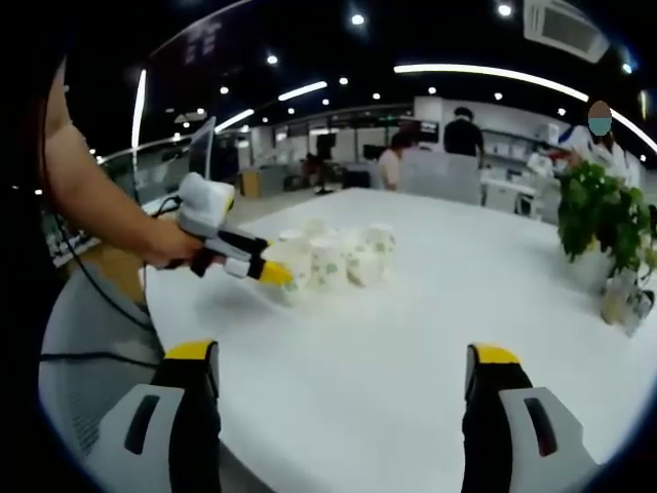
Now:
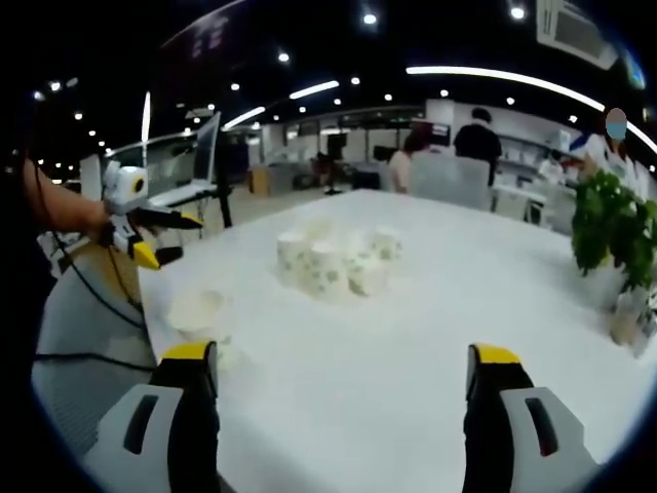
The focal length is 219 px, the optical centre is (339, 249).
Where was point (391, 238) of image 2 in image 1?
[385, 233]
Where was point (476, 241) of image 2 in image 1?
[467, 234]
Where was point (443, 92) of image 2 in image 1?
[431, 90]
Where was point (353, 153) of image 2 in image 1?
[342, 153]
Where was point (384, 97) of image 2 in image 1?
[372, 96]
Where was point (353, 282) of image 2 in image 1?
[351, 275]
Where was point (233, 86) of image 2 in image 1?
[222, 90]
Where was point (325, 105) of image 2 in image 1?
[314, 105]
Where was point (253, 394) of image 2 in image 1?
[263, 382]
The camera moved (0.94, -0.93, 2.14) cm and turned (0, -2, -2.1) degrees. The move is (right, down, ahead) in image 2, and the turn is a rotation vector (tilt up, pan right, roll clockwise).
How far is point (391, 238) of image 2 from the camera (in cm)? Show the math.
In image 1: (385, 233)
Lens distortion: small
Corrected for the turn = (385, 233) rotated by (0, 2, 2.1) degrees = (394, 235)
Disparity in x = 394 − 391 = 3 px, too small to triangulate
Depth by eye ≈ 37.0 cm
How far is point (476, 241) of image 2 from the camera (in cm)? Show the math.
In image 1: (467, 234)
Lens distortion: too large to triangulate
Depth by eye ≈ 54.9 cm
